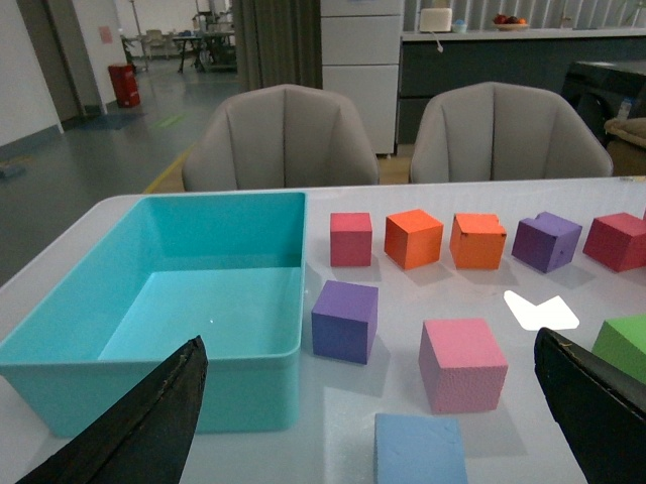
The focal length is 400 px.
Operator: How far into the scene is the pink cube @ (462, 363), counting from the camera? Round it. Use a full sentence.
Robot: The distance between the camera and the pink cube @ (462, 363) comes out to 34 cm.
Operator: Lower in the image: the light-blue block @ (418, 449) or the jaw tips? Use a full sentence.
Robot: The light-blue block @ (418, 449) is lower in the image.
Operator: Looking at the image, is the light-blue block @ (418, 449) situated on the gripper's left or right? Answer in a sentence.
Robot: Horizontally, the light-blue block @ (418, 449) is offset from the gripper to the right.
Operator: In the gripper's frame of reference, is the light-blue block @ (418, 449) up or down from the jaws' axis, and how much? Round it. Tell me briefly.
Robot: The gripper should go 19 cm down.
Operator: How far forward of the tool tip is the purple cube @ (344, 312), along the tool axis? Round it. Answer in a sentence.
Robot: Moving straight along its axis, the tool tip reaches the level of the purple cube @ (344, 312) after 24 cm.
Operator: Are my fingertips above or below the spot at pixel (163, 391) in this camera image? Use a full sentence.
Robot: In the camera image, the fingertips are above the spot at pixel (163, 391).
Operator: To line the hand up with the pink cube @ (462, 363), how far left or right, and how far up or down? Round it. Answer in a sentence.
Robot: The sideways and vertical offset from the gripper's axis to the pink cube @ (462, 363) is 11 cm to the right and 19 cm down.
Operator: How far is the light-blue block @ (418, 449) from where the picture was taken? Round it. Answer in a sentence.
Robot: The z-distance from the camera to the light-blue block @ (418, 449) is 28 cm.
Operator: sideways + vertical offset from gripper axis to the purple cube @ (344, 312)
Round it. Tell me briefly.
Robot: It's 1 cm to the right and 19 cm down.
